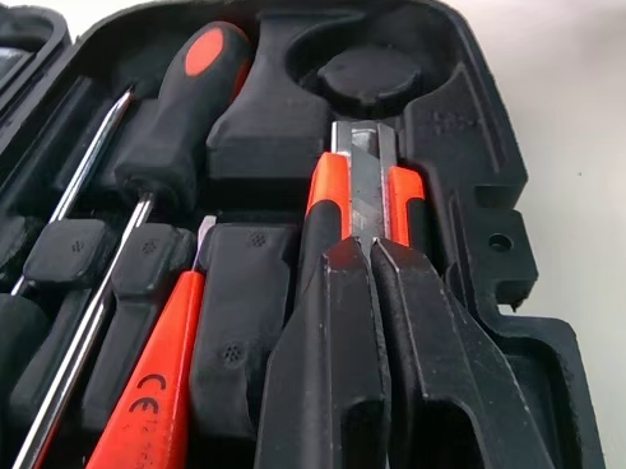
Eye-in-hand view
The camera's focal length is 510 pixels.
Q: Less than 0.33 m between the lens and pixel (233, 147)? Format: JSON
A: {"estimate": true}
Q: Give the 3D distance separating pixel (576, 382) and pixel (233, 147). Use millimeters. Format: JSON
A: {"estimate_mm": 97}
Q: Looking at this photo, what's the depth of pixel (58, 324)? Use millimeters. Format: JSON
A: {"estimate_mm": 111}
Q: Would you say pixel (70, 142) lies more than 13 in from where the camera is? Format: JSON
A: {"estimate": false}
